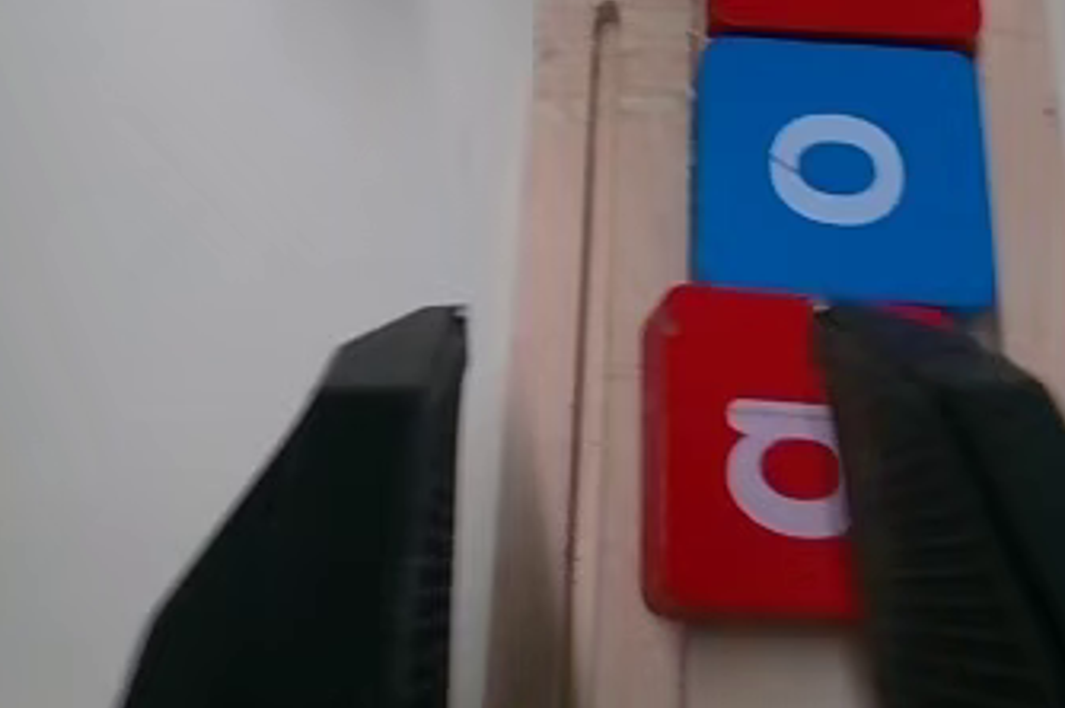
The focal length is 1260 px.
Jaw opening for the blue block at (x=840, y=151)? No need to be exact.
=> Best guess: 28 mm.
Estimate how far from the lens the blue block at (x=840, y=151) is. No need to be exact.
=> Roughly 120 mm from the viewpoint.
